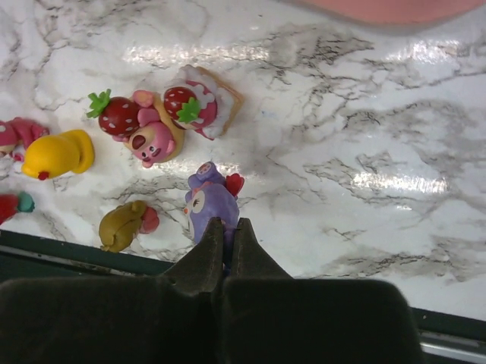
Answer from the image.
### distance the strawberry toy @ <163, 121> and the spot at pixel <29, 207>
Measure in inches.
That's roughly 8.2 in.

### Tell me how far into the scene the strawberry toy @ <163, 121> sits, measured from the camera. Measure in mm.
240 mm from the camera.

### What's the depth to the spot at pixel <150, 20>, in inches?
Maybe 9.4 in.

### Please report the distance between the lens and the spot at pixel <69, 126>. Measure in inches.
About 11.4 in.

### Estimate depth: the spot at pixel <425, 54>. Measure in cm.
Around 20.1 cm.

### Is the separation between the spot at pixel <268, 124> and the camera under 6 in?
No.

